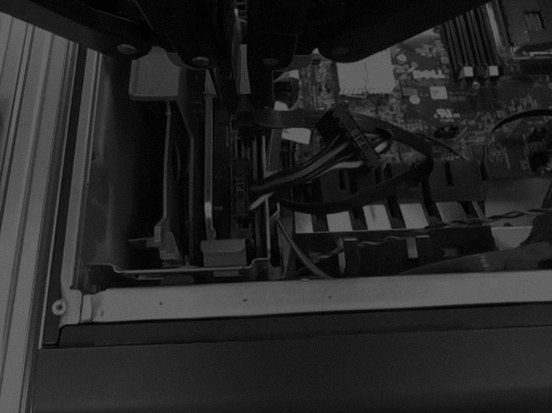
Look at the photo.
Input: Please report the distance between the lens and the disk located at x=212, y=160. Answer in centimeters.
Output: 17.6 centimetres
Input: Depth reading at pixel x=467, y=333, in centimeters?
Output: 13.7 centimetres
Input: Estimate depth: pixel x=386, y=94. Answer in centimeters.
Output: 34.2 centimetres
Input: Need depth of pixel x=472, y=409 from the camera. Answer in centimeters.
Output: 13.4 centimetres
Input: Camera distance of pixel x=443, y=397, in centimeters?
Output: 13.3 centimetres
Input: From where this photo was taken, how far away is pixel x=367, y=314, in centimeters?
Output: 14.0 centimetres
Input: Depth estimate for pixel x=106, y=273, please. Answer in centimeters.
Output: 15.8 centimetres
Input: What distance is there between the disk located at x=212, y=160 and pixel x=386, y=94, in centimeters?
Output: 21.4 centimetres
